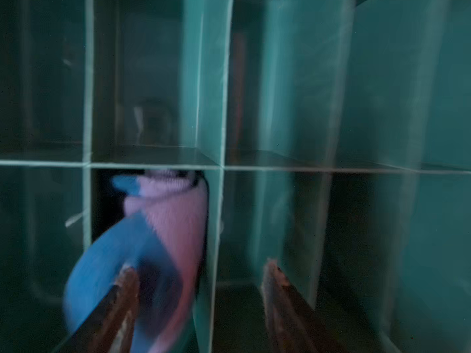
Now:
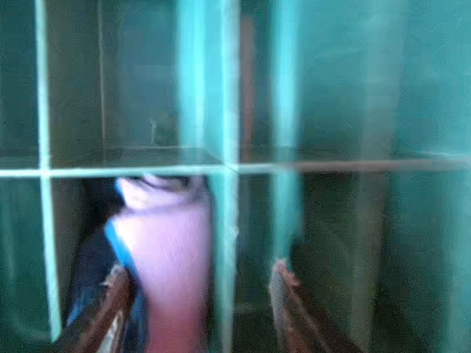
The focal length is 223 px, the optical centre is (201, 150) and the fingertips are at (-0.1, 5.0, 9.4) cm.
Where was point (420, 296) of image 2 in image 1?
[360, 269]
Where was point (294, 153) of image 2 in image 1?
[272, 158]
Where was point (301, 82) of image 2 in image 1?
[283, 99]
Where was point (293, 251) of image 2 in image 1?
[269, 237]
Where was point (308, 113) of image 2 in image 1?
[287, 126]
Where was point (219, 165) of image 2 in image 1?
[216, 166]
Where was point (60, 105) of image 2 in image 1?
[97, 114]
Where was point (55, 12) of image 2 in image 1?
[96, 40]
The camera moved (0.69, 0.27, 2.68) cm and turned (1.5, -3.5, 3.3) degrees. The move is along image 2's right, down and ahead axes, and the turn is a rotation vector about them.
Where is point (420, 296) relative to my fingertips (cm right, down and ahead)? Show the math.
Same point in image 1: (360, 269)
Lens distortion: small
With the camera's turn undone = (360, 269) rotated by (-1.5, 3.5, -3.3) degrees = (391, 272)
Parallax in x = 391 - 420 = -29 px
Pixels from centre = 391 - 201 = 190 px
Depth = (focal length × move right - pixels from centre × move ahead) / parallax = (223 × 0.69 - 190 × 2.68) / (-29) = (153.87 - 509.2) / (-29) = -355.33 / (-29) = 12.3 cm
Right of the camera ≈ 12.1 cm
Down from the camera ≈ 7.6 cm
From the fingertips = (right, down, depth) - fingertips = (12.1, 7.6, 12.3) - (-0.1, 5.0, 9.4) = (12.2, 2.6, 2.9) cm
Is that point where the fingertips would close? no
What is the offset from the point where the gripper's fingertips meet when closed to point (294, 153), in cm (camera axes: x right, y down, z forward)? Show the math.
Same point in image 1: (272, 158)
Lens distortion: small
With the camera's turn undone = (272, 158) rotated by (-1.5, 3.5, -3.3) degrees = (288, 159)
Parallax in x = 288 - 294 = -6 px, too small to triangulate
Estimated depth ≈ 12.1 cm
Right of the camera = (x - centre x) × depth / focal length = (294 - 201) × 12.1 / 223 = 5.0 cm
Down from the camera = (y - centre y) × depth / focal length = (153 - 150) × 12.1 / 223 = 0.2 cm
From the fingertips = (right, down, depth) - fingertips = (5.0, 0.2, 12.1) - (-0.1, 5.0, 9.4) = (5.1, -4.8, 2.7) cm
Is that point where the fingertips would close? no
